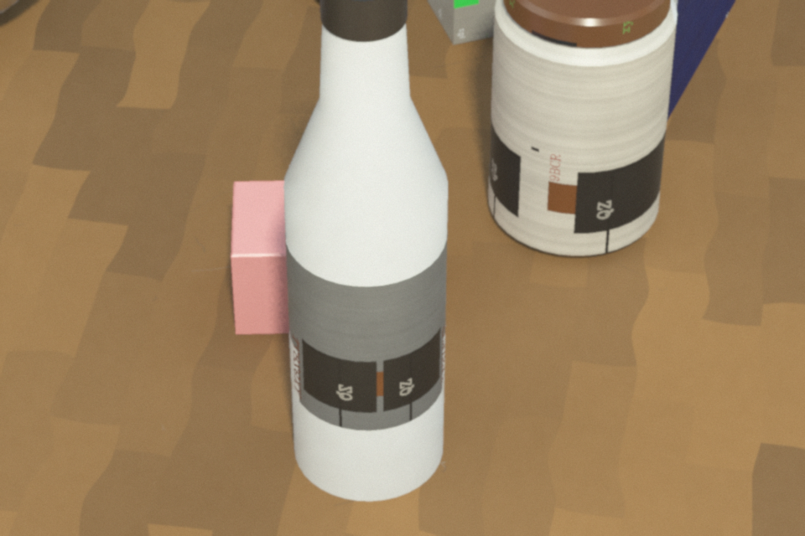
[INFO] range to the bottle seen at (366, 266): 86.7 centimeters.
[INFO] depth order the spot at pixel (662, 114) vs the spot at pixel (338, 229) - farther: The spot at pixel (662, 114).
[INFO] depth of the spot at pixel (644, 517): 94.4 centimeters.
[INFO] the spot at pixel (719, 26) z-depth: 117.7 centimeters.
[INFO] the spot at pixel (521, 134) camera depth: 101.7 centimeters.
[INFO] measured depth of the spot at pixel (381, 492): 94.8 centimeters.
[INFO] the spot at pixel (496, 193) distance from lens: 105.7 centimeters.
